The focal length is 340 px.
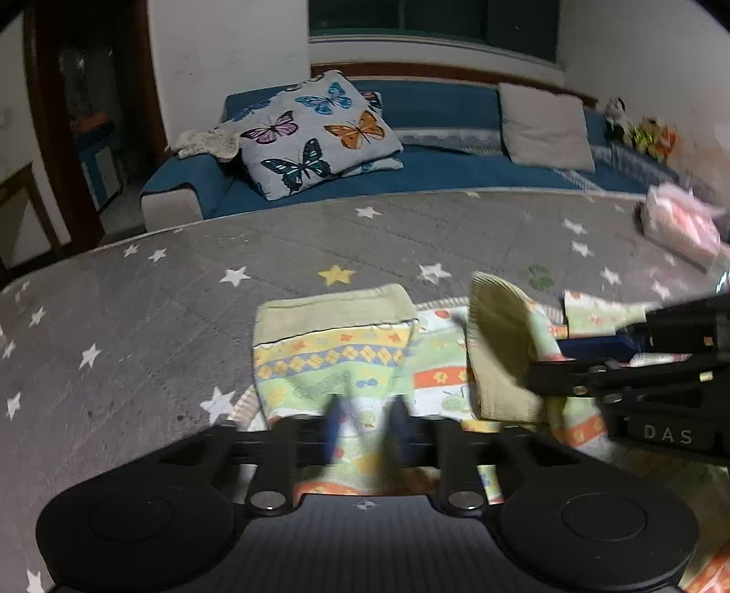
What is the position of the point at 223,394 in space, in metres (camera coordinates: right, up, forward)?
(-0.085, -0.043, 0.183)

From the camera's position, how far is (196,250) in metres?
0.297

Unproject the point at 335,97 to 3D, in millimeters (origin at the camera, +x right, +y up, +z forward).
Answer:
(-139, 910, 1172)

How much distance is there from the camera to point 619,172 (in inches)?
61.44

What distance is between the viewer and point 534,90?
1366mm

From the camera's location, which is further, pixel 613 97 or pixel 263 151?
pixel 613 97

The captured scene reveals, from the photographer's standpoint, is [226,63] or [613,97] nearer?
[226,63]

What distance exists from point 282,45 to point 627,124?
212.7cm

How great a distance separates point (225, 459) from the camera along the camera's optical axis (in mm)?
76

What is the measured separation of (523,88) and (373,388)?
192.2 centimetres

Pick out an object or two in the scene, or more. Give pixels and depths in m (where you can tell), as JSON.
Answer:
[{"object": "butterfly cushion", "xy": [315, 137], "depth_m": 1.134}, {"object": "pink tissue pack", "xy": [680, 224]}, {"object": "grey star-print table", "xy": [136, 319], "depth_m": 0.229}, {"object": "blue sofa", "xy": [437, 169], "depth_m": 1.324}]

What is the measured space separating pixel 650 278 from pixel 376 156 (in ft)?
3.807

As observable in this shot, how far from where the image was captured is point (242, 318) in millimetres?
229

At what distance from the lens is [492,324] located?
7.37 inches

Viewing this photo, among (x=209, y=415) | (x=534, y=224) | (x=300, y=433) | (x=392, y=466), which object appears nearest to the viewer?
(x=300, y=433)

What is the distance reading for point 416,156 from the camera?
4.634 feet

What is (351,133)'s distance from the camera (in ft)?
3.858

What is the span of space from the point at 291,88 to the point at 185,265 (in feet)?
4.291
